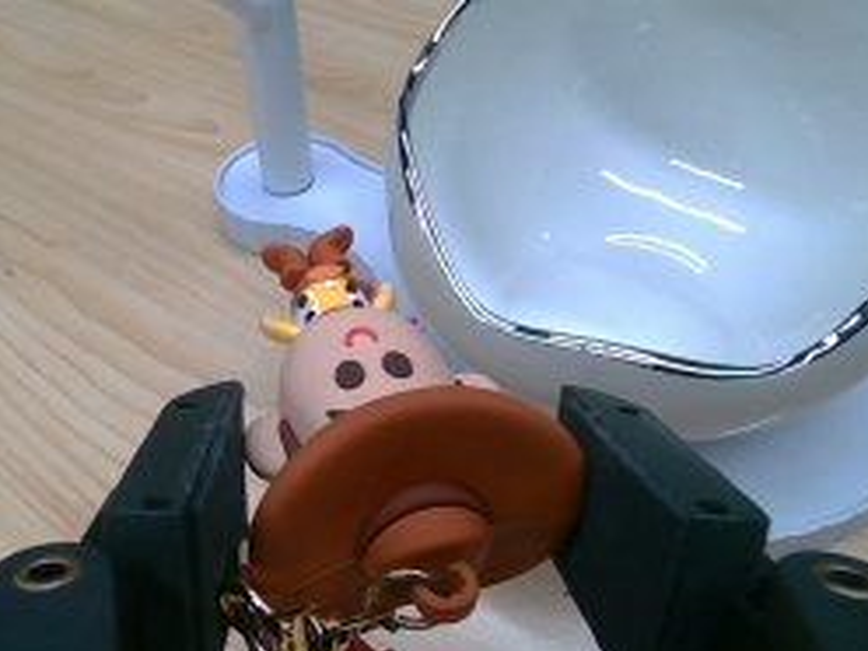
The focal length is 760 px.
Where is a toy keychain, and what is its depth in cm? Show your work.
Location: (425, 474)
Edges: (262, 497), (577, 514)
Size in pixels = sqrt((577 - 262)^2 + (514 - 497)^2) = 315 px
True size ≈ 3.8 cm
Distance from the camera = focal length * true size / size in pixels = 760 * 3.8 / 315 = 9.2 cm
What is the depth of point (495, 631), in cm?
20.0
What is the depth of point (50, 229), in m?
0.312
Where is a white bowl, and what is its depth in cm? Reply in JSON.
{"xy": [691, 173], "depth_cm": 23.2}
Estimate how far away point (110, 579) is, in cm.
6.7
